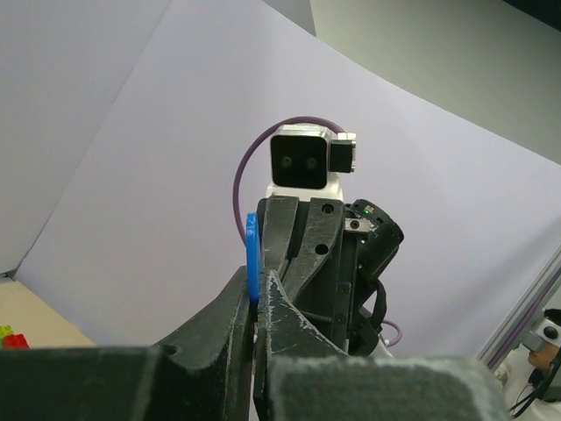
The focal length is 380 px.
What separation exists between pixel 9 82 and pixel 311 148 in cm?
68.6

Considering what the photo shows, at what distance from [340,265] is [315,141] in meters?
0.088

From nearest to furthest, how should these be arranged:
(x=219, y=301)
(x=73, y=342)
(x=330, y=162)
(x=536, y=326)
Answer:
(x=219, y=301) → (x=330, y=162) → (x=536, y=326) → (x=73, y=342)

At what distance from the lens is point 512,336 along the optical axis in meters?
0.736

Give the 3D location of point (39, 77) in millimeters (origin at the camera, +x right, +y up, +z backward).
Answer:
(-469, 258, -725)

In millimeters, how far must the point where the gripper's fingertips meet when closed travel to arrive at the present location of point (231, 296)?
38

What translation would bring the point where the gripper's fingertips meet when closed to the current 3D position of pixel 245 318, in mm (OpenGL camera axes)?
(-1, -5, 41)

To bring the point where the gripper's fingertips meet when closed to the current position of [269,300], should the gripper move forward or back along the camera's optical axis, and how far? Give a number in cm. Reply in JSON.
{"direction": "back", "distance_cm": 4.0}

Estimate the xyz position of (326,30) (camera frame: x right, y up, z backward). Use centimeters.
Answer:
(34.6, 135.9, -284.6)

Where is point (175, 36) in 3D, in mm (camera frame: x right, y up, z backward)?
(-256, 424, -915)

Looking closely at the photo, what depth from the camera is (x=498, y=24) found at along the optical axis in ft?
8.770

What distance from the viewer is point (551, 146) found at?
2.576 metres

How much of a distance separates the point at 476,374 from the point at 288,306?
0.240 ft

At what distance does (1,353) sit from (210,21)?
3.250 feet

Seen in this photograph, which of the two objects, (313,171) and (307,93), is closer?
(313,171)

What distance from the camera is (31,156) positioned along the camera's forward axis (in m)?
0.817

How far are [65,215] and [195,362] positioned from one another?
106.5 cm

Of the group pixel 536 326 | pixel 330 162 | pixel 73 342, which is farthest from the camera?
pixel 73 342

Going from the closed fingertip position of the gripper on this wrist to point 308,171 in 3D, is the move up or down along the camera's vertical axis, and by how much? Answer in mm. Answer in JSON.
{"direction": "up", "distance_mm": 54}

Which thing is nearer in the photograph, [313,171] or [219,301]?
[219,301]

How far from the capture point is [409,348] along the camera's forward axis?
79.8 centimetres

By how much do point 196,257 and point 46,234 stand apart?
0.433 m

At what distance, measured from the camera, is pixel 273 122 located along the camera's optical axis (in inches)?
34.03

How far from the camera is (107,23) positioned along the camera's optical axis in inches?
30.95

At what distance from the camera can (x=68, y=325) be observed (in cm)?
92.4

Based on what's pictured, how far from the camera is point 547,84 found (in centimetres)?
260.1

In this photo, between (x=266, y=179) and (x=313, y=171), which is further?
(x=266, y=179)
